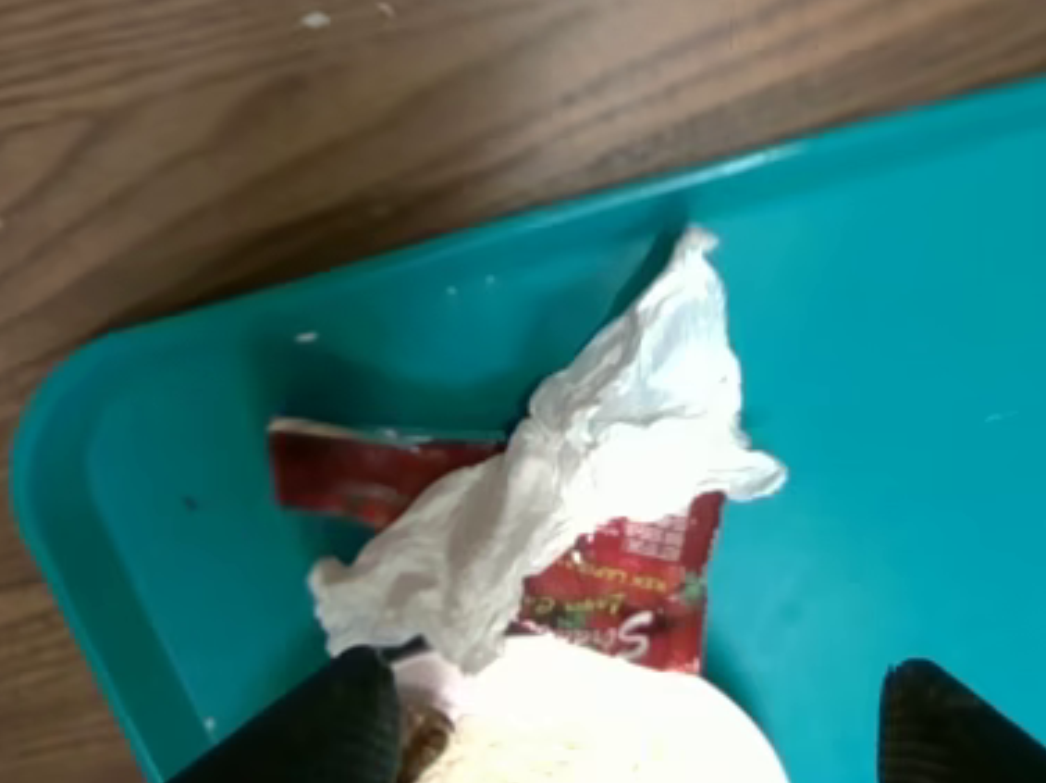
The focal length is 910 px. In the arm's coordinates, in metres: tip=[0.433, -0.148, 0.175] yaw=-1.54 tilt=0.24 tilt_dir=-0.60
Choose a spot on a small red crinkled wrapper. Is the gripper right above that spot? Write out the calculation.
Small red crinkled wrapper: pixel (620, 595)
Where the gripper would land: (558, 334)
Gap right in the picture ≈ 0.017 m
Gap up in the picture ≈ -0.076 m
Picture right, in the arm's axes = (cos(yaw), sin(yaw)) = (cos(-1.54), sin(-1.54)) = (0.031, -1.000)
Picture up, in the arm's axes = (-sin(yaw), cos(yaw)) = (1.000, 0.031)
Move = gap right × picture right + gap up × picture up = 0.017 × (0.031, -1.000) + (-0.076) × (1.000, 0.031) = (-0.075, -0.019) m
Target = tip + move = (0.433, -0.148) + (-0.075, -0.019) = (0.358, -0.167) m
Length of the move = √((-0.075)² + (-0.019)²) = 0.077 m
Lined up (within 0.02 m)? 0.077 ≥ 0.02, so no
